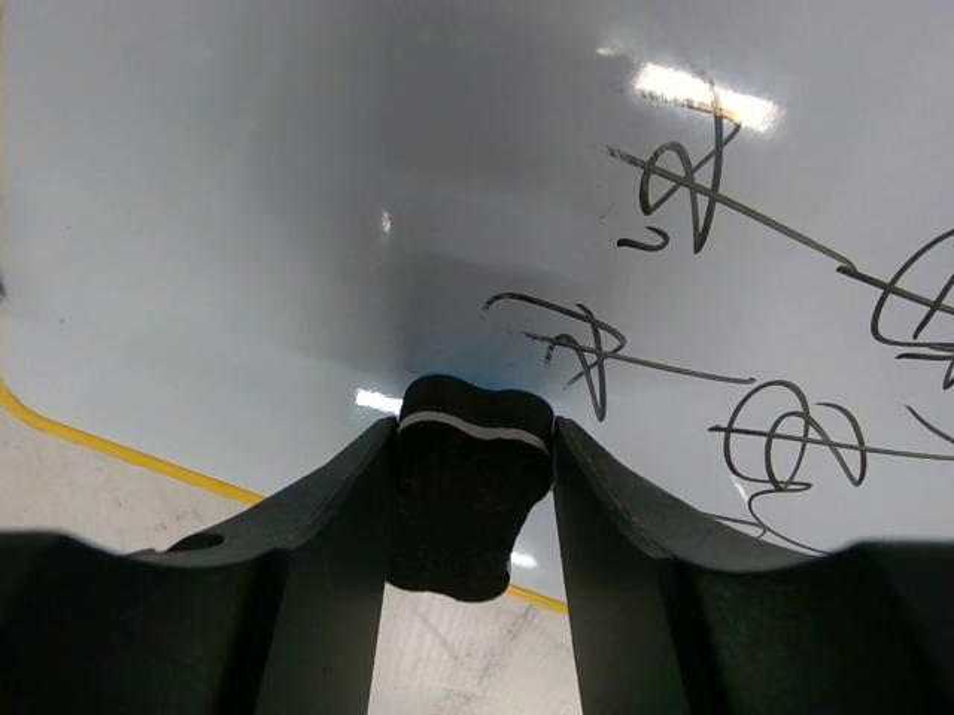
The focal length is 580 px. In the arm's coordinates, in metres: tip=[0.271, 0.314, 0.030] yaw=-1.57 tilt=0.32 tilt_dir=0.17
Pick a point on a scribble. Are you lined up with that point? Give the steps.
Scribble: pixel (555, 341)
Spot straight below the gripper: (473, 433)
Error right in the image ~ 0.021 m
Error up in the image ~ 0.017 m
Image right, in the arm's axes = (cos(yaw), sin(yaw)) = (cos(-1.57), sin(-1.57)) = (0.001, -1.000)
Image up, in the arm's axes = (-sin(yaw), cos(yaw)) = (1.000, 0.001)
Move = error right * image right + error up * image up = 0.021 * (0.001, -1.000) + 0.017 * (1.000, 0.001) = (0.017, -0.021) m
New position = tip + move = (0.271, 0.314) + (0.017, -0.021) = (0.288, 0.293) m
Distance to move = sqrt(0.017**2 + (-0.021)**2) = 0.027 m
Lined up (within 0.02 m)? 0.027 >= 0.02, so no
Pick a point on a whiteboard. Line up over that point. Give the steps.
Whiteboard: pixel (286, 209)
Spot straight below the gripper: (473, 433)
Error right in the image ~ -0.044 m
Error up in the image ~ 0.053 m
Image right, in the arm's axes = (cos(yaw), sin(yaw)) = (cos(-1.57), sin(-1.57)) = (0.001, -1.000)
Image up, in the arm's axes = (-sin(yaw), cos(yaw)) = (1.000, 0.001)
Move = error right * image right + error up * image up = -0.044 * (0.001, -1.000) + 0.053 * (1.000, 0.001) = (0.053, 0.044) m
New position = tip + move = (0.271, 0.314) + (0.053, 0.044) = (0.324, 0.358) m
Distance to move = sqrt(0.053**2 + 0.044**2) = 0.069 m
Lined up before moving (within 0.02 m)? 0.069 >= 0.02, so no
